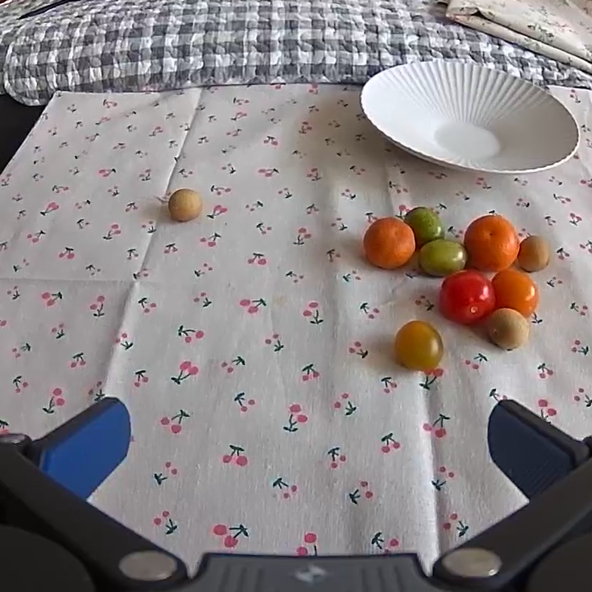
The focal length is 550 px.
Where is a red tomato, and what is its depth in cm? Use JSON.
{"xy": [465, 293], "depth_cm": 35.1}
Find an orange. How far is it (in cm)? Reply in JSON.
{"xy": [388, 242], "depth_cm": 38.6}
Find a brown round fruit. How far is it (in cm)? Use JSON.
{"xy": [507, 329], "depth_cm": 33.9}
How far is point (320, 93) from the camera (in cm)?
58.8
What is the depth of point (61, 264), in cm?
40.6
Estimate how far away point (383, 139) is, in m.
0.52
